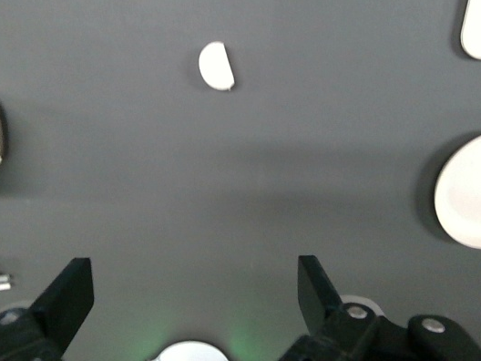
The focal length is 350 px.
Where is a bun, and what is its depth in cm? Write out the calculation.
Location: (217, 66)
Opposite edges: (208, 44), (221, 90)
Size in the image = sqrt((221 - 208)^2 + (90 - 44)^2) = 48 px
Physical size: about 6.7 cm
Depth = focal length * physical size / size in the image = 350 * 6.7 / 48 = 48.9 cm
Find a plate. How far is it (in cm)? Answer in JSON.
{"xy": [475, 202], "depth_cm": 56.5}
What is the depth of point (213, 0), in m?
0.49
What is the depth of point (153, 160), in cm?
55.6
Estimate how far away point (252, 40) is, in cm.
50.5
